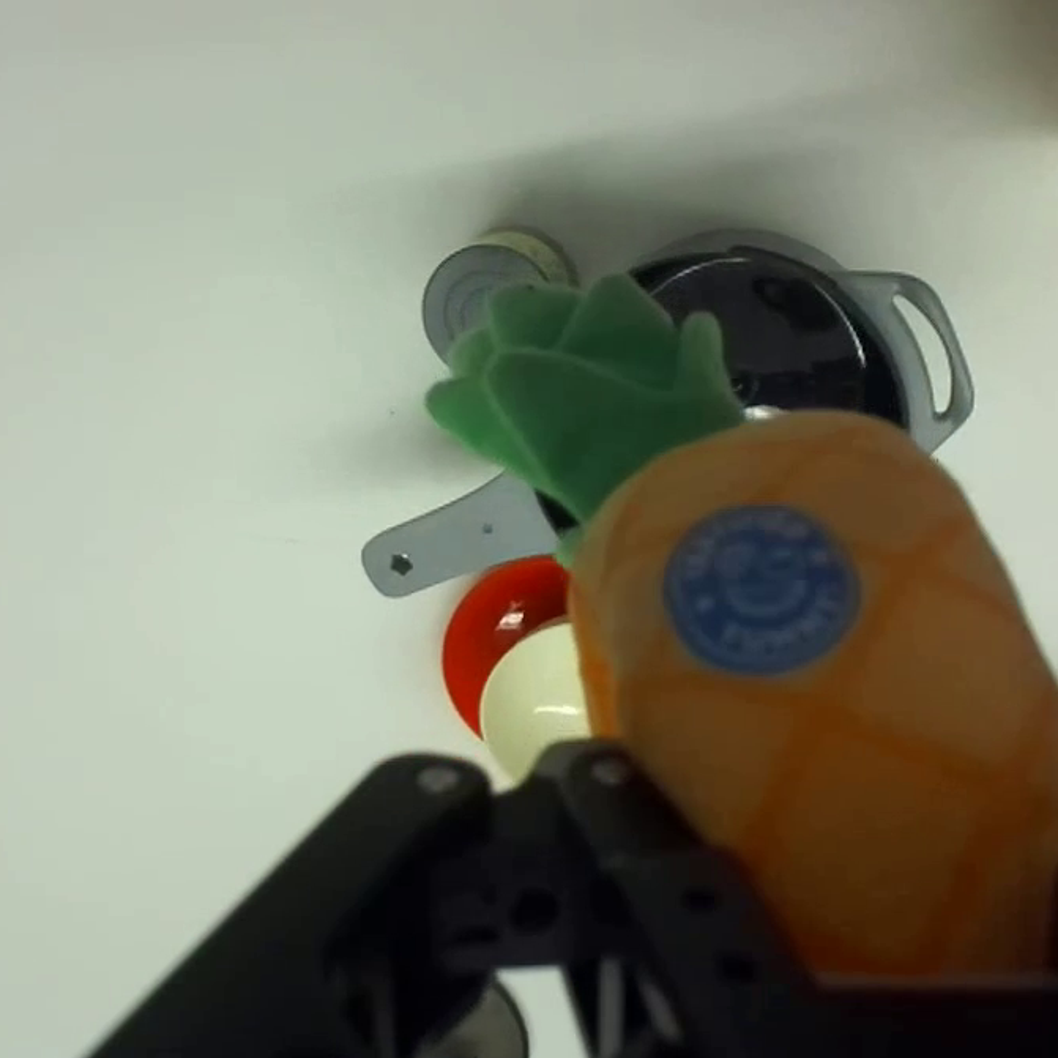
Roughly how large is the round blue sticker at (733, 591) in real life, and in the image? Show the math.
Real span ~ 2.1 cm
Edge pixels: (664, 591), (858, 591)
Span in the image = 858 - 664 = 194 px
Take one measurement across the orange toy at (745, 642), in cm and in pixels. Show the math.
Real span ~ 5.1 cm
Edge pixels: (593, 721), (976, 524)
Span in the image = sqrt((976 - 593)**2 + (721 - 524)**2) = 431 px
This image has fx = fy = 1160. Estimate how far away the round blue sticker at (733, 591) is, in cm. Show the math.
Depth = focal length * real span / span in the image = 1160 * 2.1 / 194 = 12.6 cm
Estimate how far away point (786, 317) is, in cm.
33.4
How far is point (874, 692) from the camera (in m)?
0.122
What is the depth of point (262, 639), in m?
0.493
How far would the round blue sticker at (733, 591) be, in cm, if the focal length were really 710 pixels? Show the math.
Depth = focal length * real span / span in the image = 710 * 2.1 / 194 = 7.7 cm
